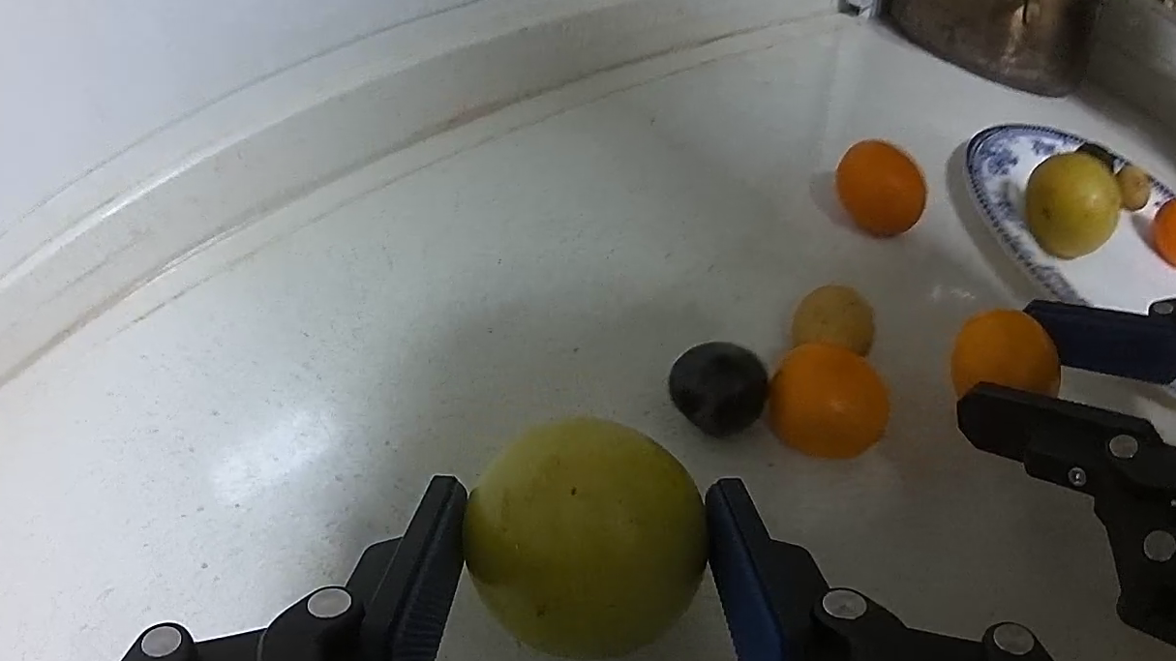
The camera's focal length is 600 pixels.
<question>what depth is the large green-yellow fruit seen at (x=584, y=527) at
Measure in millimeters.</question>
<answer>Approx. 93mm.</answer>
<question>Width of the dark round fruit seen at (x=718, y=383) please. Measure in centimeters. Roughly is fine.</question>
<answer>Approx. 3cm.</answer>
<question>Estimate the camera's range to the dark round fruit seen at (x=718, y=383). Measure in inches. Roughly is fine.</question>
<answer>Approx. 6in.</answer>
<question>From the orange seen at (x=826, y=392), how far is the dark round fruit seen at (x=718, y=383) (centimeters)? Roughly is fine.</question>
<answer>Approx. 3cm.</answer>
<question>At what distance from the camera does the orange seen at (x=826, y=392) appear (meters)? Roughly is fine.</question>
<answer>Approx. 0.14m.</answer>
